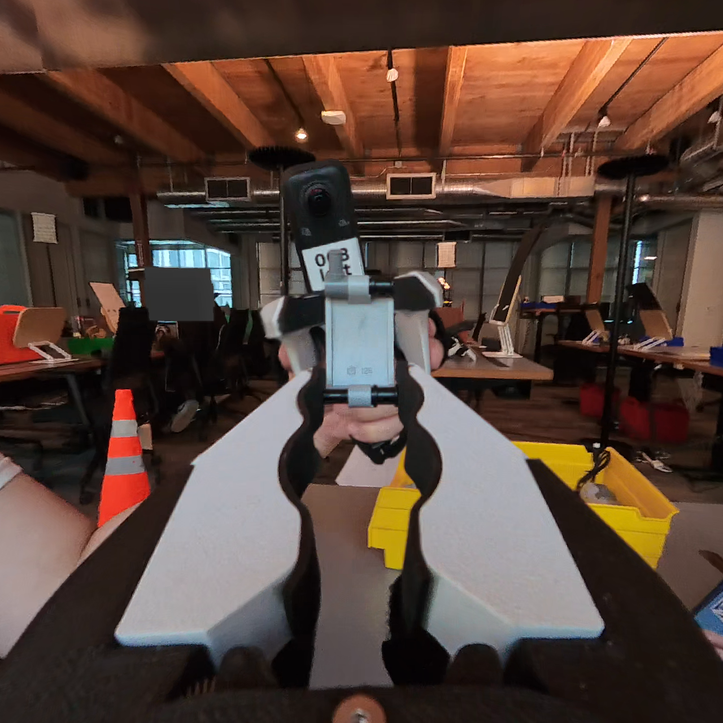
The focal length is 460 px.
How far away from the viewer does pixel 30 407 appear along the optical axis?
2570 mm

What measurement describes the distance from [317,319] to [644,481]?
44.0 centimetres

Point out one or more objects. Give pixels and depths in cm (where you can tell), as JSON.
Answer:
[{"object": "orange cone", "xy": [123, 458], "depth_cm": 149.3}, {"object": "yellow bin", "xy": [609, 513]}, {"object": "grey plastic block", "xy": [359, 344], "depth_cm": 15.0}]

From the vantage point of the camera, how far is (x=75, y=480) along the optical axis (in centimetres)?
258.7

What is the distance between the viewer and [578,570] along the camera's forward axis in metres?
0.068

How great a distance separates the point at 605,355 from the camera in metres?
4.261

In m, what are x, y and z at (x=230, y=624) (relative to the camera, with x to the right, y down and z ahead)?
(-0.019, 0.038, 0.061)

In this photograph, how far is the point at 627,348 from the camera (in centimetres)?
336.2

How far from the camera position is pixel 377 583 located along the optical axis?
1.495 feet

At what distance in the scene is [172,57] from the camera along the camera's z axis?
9.455 ft

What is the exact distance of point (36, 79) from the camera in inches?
196.33

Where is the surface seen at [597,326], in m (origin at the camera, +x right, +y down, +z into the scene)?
(2.310, -0.284, 4.474)
